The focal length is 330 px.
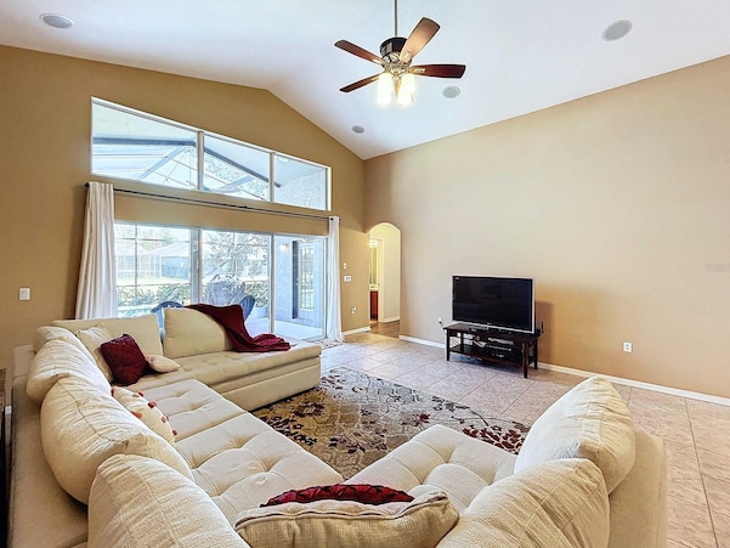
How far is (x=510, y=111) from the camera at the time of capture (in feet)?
15.2

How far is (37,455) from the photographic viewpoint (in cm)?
120

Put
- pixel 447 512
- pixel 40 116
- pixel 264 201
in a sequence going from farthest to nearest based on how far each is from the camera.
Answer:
pixel 264 201 → pixel 40 116 → pixel 447 512

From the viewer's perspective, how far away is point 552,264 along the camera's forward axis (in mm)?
4497

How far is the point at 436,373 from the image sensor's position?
434cm

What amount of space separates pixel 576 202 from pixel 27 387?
5.23 meters

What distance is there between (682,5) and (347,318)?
5741 mm

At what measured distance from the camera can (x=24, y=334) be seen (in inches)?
131

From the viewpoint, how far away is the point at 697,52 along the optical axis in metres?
3.35

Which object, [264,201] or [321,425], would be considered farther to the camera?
[264,201]

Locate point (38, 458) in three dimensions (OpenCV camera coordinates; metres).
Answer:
(-1.15, 0.65, 1.18)

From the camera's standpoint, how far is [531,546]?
2.22ft

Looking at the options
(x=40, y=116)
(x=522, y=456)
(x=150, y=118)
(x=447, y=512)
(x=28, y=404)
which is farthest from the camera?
(x=150, y=118)

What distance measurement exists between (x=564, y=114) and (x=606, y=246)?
1.79m

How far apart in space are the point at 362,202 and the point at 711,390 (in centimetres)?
556

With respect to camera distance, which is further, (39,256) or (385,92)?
(39,256)

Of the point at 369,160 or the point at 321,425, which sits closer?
the point at 321,425

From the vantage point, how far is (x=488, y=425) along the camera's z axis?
2975 millimetres

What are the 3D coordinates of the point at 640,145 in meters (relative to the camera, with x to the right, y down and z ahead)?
(3.17, -1.49, 3.83)

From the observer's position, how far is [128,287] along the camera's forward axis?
157 inches

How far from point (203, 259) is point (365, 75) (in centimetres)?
325

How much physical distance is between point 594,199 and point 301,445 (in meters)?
4.31

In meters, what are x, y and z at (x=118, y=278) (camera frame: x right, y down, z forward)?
(-2.88, 0.05, 3.89)
